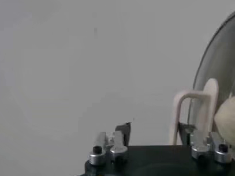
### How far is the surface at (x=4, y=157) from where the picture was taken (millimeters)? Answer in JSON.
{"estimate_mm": 558}

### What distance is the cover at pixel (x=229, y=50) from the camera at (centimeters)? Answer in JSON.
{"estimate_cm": 26.6}

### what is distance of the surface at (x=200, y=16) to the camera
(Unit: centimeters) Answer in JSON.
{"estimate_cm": 48.3}

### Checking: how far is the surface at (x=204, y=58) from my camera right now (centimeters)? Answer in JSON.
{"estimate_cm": 30.7}

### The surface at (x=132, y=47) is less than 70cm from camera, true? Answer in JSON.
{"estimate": true}

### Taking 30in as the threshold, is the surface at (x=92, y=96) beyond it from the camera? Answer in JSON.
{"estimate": false}

